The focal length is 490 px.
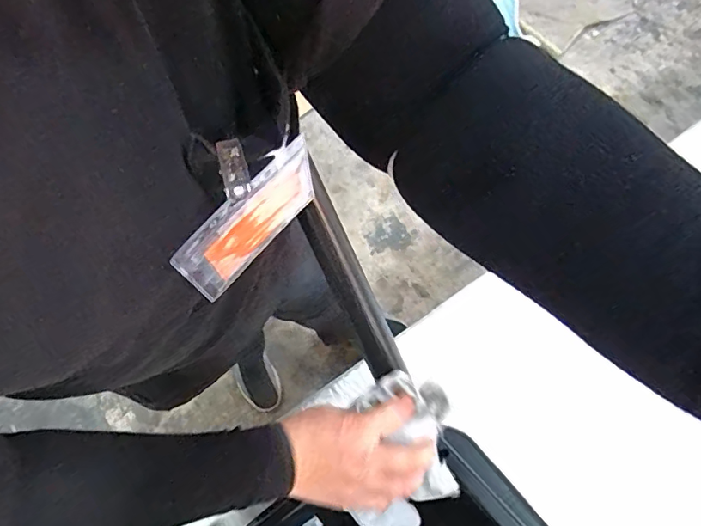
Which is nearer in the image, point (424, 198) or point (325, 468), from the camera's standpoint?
point (424, 198)

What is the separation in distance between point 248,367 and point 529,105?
114.0 cm

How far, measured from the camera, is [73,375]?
0.852ft

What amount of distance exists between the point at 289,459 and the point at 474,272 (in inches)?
41.48

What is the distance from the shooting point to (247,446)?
40.3 cm

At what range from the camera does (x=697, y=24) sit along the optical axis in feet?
5.655

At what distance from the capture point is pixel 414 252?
1.411m

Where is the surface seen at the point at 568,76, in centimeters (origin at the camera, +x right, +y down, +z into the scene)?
(9.5, -8.2, 22.1)

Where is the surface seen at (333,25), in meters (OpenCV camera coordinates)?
(-0.007, -0.096, 0.197)

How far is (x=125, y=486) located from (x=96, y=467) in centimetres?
2.9

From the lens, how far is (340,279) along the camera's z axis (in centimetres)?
45.9

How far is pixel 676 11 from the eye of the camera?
169.0 cm

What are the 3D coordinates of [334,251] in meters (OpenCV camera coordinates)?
(-0.015, -0.011, 0.445)

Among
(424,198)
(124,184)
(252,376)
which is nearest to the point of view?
(124,184)

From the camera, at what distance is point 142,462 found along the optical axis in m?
0.365

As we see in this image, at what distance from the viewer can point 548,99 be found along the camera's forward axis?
8.62 inches

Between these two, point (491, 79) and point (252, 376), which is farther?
point (252, 376)

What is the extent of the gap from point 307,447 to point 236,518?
0.849 ft

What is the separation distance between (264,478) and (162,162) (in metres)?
0.298

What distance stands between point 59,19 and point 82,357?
168mm

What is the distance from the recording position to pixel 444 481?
45.6 centimetres

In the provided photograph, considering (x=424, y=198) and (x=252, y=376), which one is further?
(x=252, y=376)

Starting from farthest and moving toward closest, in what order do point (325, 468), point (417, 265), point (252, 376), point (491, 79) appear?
1. point (417, 265)
2. point (252, 376)
3. point (325, 468)
4. point (491, 79)
